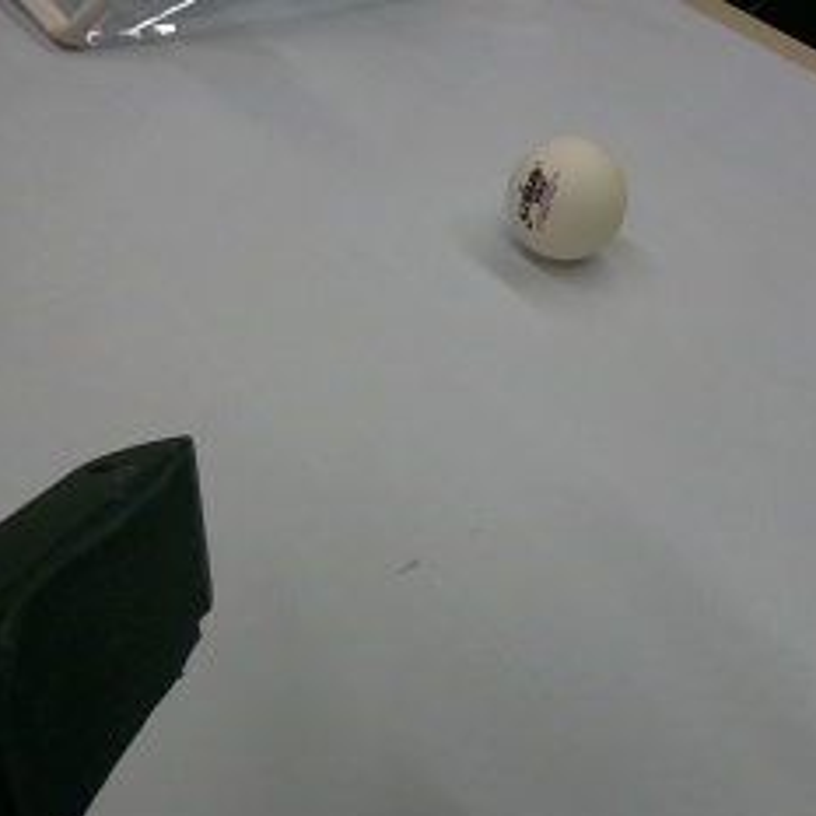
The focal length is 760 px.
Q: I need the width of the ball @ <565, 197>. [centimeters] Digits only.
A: 3.7
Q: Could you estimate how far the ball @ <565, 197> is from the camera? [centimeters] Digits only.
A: 23.6
